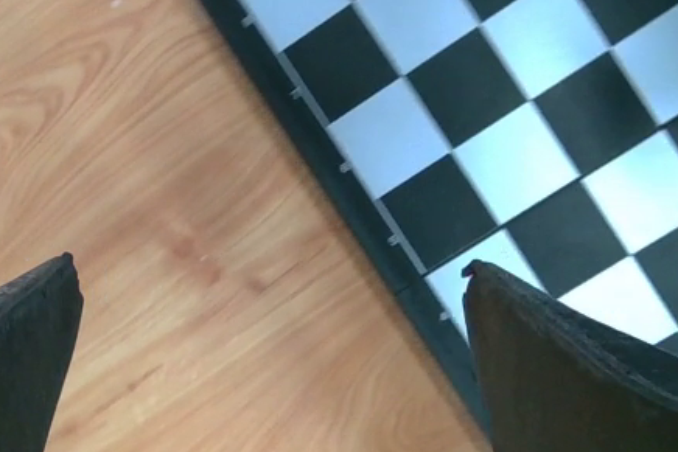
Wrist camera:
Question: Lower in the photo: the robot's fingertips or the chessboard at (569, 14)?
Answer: The robot's fingertips.

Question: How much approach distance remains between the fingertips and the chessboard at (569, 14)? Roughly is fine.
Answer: About 5 inches.

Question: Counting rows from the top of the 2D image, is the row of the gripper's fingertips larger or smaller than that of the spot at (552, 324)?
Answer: Smaller.

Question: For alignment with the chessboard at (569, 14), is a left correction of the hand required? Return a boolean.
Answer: false

